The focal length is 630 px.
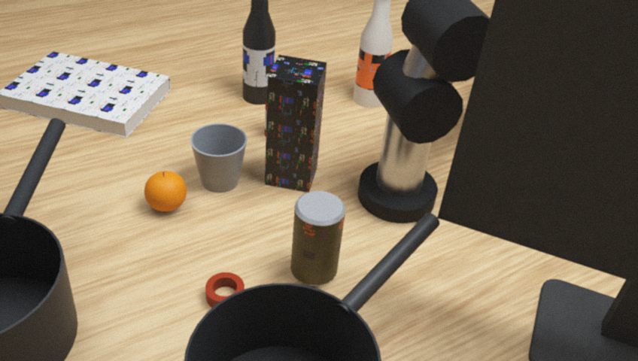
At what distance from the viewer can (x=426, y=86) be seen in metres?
0.832

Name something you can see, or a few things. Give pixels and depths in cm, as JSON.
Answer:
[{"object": "can", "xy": [317, 238], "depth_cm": 80.2}, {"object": "cup", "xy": [219, 167], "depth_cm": 95.5}, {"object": "book", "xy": [86, 93], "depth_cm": 113.4}]

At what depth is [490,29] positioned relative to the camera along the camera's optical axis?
63.9cm

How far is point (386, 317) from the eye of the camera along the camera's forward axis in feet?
2.731

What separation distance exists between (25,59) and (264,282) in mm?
759

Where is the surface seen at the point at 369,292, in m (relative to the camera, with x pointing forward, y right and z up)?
(0.712, 0.057, -0.127)

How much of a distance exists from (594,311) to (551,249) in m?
0.159

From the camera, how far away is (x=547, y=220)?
2.439 feet

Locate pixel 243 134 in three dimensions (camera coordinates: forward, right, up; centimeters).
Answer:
(98.6, -11.8, 7.2)

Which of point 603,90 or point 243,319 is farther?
point 243,319

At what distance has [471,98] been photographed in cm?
69.2

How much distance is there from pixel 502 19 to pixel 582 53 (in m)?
0.084

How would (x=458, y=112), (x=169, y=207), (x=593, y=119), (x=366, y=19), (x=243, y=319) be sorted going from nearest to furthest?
(x=593, y=119) < (x=243, y=319) < (x=458, y=112) < (x=169, y=207) < (x=366, y=19)

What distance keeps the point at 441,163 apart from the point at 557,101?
0.453 metres

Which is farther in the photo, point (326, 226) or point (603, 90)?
point (326, 226)

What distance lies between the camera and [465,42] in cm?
79.8

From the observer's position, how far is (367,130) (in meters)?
1.165

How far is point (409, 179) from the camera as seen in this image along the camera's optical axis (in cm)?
95.0
